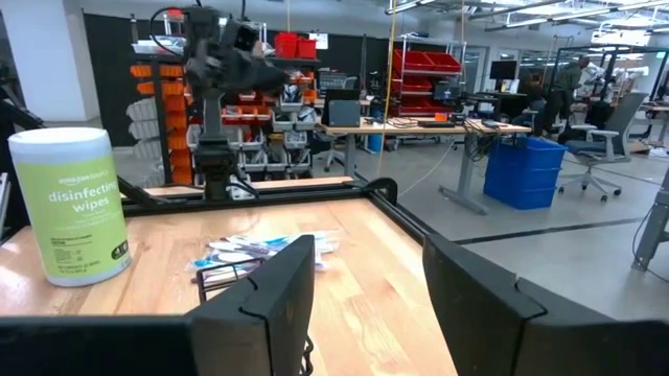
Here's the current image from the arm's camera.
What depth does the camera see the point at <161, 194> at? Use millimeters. 803 millimeters.
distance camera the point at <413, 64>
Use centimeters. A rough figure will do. 499 centimeters.
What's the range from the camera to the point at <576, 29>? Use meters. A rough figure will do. 5.61 meters.
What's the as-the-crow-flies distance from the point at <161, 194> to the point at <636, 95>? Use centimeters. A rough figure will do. 452 centimeters.
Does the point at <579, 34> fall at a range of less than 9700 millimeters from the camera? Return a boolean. True
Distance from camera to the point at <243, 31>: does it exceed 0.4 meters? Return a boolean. True
